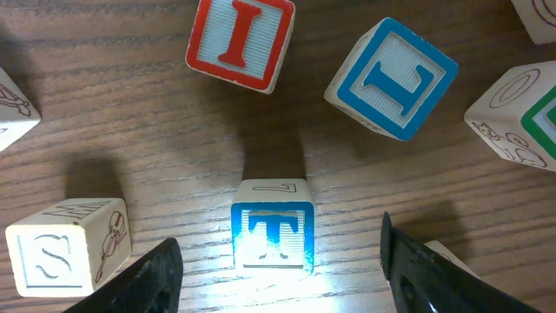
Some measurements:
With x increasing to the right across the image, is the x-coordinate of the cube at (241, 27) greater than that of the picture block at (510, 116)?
no
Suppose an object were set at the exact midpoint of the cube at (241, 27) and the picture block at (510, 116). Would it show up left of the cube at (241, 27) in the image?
no
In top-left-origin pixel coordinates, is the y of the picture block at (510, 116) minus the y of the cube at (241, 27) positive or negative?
positive
